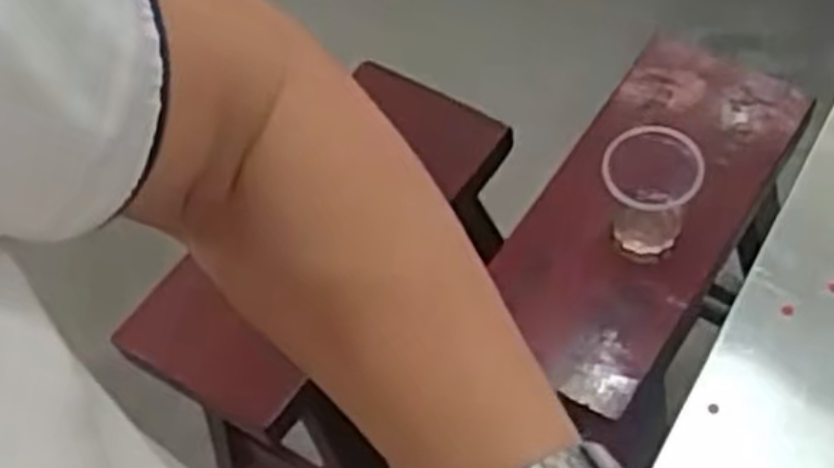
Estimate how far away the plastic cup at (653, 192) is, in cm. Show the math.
Edges: (651, 124), (651, 260)
Physical span ≈ 10.3 cm
Span in the image = 260 - 124 = 136 px
Focal length ≈ 1040 px
Distance from the camera = focal length * physical span / span in the image = 1040 * 10.3 / 136 = 78.8 cm
